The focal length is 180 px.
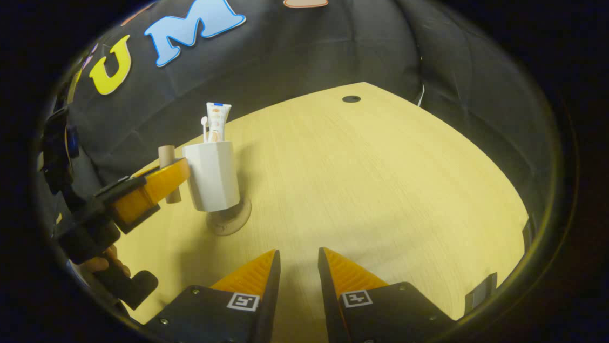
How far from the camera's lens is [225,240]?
225 mm

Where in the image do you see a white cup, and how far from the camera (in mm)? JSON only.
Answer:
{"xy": [214, 176], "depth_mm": 199}

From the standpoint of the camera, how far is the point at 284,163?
32.3 centimetres

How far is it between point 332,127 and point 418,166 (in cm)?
20.9

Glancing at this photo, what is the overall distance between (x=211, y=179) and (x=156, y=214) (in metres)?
0.281

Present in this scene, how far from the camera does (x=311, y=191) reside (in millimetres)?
261

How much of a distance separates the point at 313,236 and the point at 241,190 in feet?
0.541

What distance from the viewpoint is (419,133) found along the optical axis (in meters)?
0.295

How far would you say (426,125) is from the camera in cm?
30.8

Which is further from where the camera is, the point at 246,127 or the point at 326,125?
the point at 246,127

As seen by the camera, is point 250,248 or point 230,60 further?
point 230,60

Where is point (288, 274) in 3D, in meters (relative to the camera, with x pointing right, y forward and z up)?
(-0.018, 0.173, -0.139)

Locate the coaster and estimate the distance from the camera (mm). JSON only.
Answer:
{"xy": [230, 221], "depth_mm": 245}

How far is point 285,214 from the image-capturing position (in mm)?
241

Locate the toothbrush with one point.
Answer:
(203, 123)

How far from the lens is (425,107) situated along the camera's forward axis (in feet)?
1.771

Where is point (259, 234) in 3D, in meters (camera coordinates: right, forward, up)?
(-0.062, 0.224, -0.100)

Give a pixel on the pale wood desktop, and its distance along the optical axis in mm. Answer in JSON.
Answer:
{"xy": [381, 194], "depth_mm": 228}

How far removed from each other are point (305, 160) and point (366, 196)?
0.135m

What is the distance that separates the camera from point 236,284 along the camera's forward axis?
8.2 cm

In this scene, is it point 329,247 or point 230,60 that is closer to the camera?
point 329,247
